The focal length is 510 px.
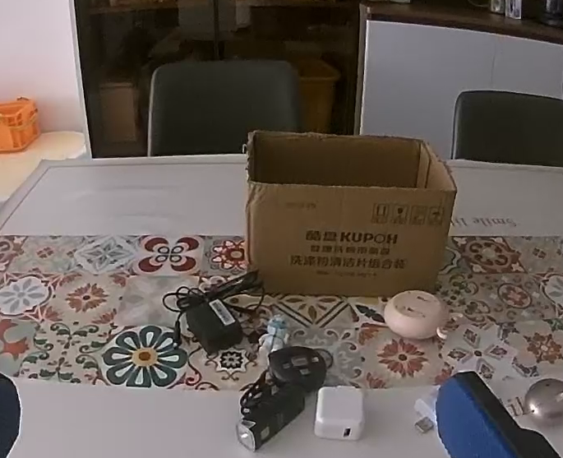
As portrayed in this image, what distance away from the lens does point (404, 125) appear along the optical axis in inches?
56.63

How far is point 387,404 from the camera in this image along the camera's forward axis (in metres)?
0.468

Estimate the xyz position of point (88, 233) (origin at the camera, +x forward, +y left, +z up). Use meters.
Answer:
(0.722, 0.290, -0.007)

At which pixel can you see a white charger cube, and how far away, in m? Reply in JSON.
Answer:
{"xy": [337, 412], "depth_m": 0.426}

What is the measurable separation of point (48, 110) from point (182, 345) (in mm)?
1618

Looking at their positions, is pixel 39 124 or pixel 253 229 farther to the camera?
pixel 39 124

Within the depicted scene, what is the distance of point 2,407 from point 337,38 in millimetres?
1565

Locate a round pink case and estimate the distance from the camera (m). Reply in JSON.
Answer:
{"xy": [413, 312], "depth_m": 0.538}

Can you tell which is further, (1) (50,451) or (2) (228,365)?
(2) (228,365)

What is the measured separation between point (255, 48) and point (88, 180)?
83.7 centimetres

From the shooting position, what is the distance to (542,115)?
102.2cm

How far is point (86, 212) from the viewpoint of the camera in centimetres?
77.7

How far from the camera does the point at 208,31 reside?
4.747 feet

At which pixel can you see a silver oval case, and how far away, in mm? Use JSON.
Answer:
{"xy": [549, 402], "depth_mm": 429}

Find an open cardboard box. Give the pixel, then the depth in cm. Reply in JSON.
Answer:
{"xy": [348, 221], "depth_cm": 54.8}

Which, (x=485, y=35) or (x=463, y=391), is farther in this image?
(x=485, y=35)

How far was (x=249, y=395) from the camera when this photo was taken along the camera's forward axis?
1.514ft

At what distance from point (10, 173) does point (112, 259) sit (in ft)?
3.570

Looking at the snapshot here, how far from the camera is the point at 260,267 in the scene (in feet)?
1.920

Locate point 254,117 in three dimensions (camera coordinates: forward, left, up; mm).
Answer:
(1267, 67, 285)

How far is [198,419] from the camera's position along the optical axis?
44.5cm
